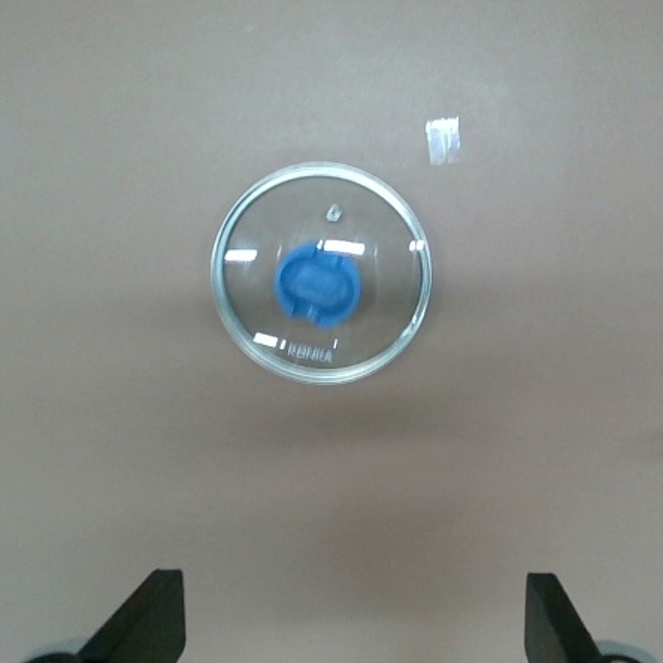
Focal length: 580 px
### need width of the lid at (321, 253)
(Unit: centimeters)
roughly 17.1 centimeters

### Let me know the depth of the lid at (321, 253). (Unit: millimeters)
I'd estimate 413 millimeters.

